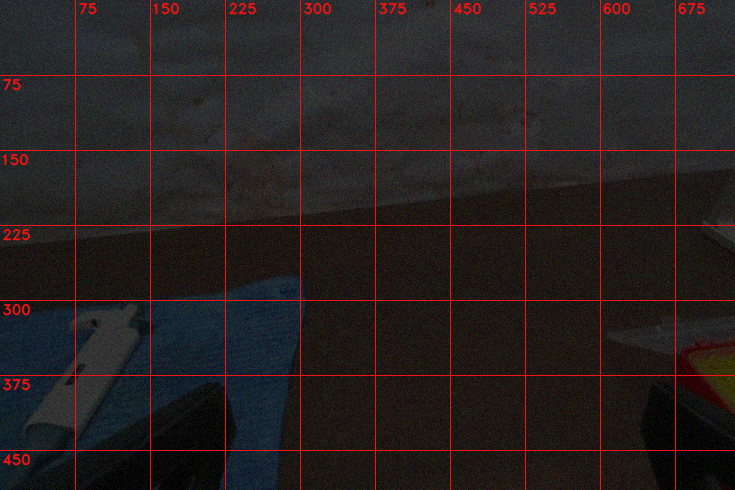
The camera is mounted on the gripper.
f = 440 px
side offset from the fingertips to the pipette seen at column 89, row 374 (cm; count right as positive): -25.8
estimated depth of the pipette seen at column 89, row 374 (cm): 32.1
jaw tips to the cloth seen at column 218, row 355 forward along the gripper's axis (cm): 19.7
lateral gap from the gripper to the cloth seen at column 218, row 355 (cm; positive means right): -18.1
